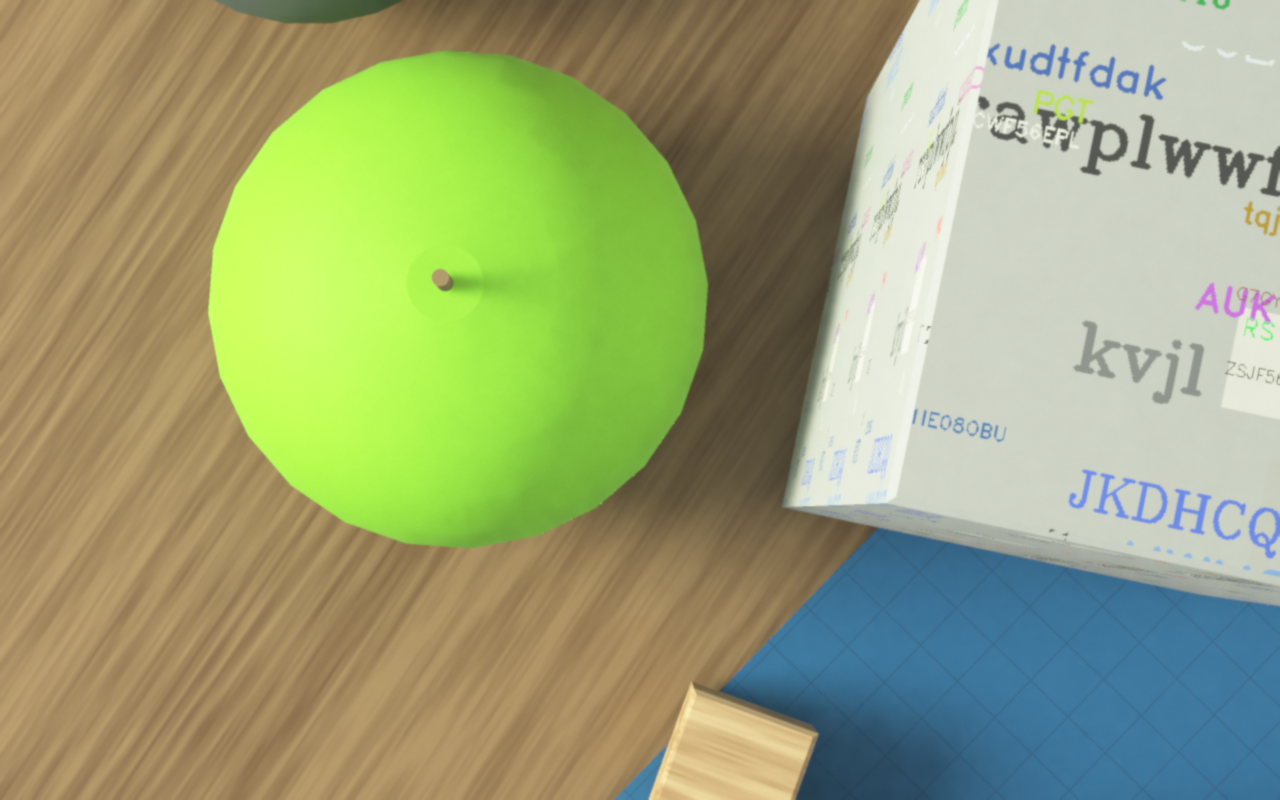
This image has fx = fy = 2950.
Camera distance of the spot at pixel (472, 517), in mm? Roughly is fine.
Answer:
445
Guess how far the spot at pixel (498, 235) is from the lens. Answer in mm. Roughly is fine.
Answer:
430
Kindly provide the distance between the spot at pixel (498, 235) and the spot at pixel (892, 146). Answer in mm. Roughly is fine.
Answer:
65
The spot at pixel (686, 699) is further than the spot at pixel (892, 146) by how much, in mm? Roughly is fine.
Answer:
91
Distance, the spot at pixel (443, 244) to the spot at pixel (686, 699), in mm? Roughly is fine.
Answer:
100
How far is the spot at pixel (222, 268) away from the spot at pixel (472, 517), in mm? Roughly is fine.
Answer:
54
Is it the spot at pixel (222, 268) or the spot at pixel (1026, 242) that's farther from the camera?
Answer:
spot at pixel (222, 268)
